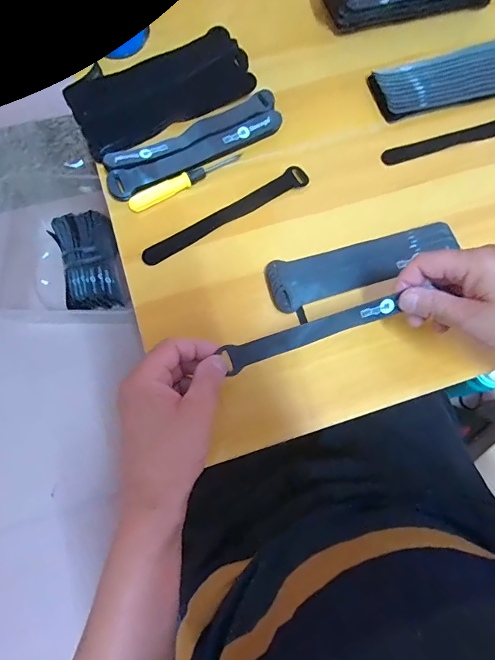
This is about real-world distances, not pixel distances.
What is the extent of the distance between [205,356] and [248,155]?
0.242 metres

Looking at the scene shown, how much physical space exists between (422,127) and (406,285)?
23.5 centimetres

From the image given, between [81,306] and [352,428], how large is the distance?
61.4 cm

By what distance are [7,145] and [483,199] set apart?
3.557ft

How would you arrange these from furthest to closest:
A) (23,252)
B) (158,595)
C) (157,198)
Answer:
(23,252), (157,198), (158,595)

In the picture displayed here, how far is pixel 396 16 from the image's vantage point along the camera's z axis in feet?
1.610

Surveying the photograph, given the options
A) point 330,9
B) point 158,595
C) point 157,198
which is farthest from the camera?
point 330,9

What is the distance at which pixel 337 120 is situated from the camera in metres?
0.483

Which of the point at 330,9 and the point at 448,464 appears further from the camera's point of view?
the point at 330,9

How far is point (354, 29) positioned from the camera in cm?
49.9

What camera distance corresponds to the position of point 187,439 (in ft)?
0.978

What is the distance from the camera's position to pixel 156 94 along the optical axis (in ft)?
1.501

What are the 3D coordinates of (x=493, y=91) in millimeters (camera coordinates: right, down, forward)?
(285, -277, 477)

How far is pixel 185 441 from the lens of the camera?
0.974ft

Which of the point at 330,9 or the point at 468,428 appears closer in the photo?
the point at 330,9

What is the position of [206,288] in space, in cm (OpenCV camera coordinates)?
(-4.3, -4.4, 42.9)

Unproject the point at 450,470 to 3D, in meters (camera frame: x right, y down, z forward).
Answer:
(0.220, 0.152, 0.445)

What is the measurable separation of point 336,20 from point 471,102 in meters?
0.192

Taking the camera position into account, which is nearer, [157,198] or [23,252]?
[157,198]

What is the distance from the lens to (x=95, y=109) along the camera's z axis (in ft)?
1.475

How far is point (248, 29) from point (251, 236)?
0.316 m

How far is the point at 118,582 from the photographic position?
272 mm

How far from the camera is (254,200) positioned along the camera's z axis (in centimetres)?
44.5
